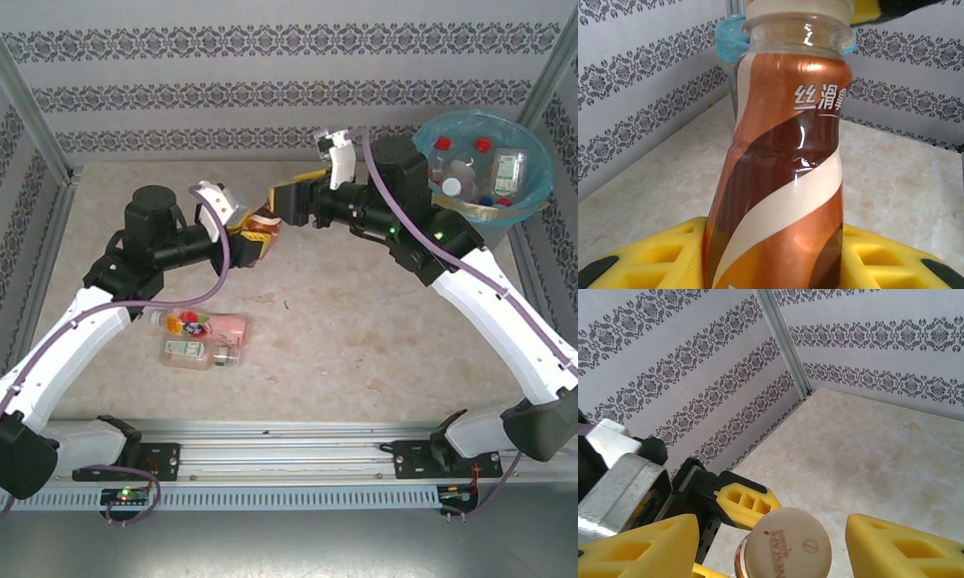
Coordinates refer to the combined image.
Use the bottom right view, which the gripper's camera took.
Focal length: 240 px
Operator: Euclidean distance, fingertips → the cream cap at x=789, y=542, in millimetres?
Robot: About 9 mm from the cream cap at x=789, y=542.
